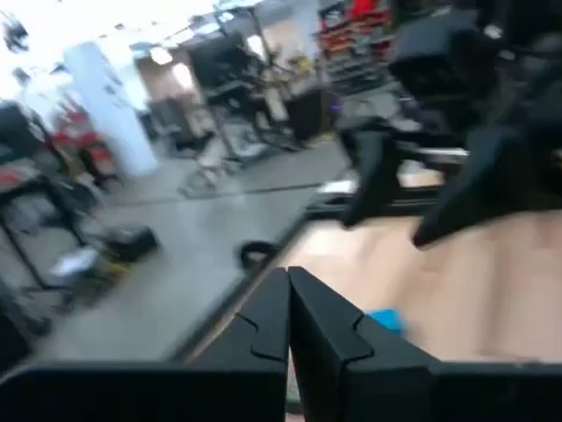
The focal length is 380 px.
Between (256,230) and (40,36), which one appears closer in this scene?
(256,230)

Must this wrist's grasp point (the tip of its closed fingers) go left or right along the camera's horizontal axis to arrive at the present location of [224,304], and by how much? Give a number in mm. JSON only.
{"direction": "left", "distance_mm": 86}

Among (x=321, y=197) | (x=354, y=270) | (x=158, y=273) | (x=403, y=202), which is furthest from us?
(x=158, y=273)

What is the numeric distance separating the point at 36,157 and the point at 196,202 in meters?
1.783

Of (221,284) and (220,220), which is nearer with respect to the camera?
(221,284)

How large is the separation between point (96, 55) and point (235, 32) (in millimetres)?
1796

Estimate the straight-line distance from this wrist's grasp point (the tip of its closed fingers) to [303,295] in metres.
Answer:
0.024

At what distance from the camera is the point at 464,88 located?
0.817 feet

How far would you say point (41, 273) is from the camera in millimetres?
3229

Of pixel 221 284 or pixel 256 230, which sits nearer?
pixel 221 284

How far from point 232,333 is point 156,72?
5384 millimetres

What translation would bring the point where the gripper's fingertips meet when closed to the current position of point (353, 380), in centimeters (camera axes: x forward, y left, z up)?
(-5.3, -0.8, -0.5)

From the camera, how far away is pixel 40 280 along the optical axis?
2992 mm

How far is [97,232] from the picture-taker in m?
3.664

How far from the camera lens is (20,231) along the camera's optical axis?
3421mm

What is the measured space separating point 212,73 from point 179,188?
1.497 meters

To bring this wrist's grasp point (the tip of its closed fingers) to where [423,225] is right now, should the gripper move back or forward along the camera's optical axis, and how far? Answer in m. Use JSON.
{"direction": "forward", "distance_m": 0.109}

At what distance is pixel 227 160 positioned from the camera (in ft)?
16.448

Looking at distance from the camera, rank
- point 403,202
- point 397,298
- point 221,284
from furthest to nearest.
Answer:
1. point 221,284
2. point 403,202
3. point 397,298

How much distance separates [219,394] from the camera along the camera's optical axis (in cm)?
3.5

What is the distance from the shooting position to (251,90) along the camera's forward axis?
15.532 feet

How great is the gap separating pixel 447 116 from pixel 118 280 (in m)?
3.200

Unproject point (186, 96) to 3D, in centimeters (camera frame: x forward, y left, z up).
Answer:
(489.9, 123.7, 149.3)

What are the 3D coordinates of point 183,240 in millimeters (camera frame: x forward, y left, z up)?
(3364, 883, -269)

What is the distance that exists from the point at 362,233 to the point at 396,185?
0.346m

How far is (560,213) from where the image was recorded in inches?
20.34

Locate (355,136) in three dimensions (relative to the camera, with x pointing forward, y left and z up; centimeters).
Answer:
(29.5, -5.6, 5.7)
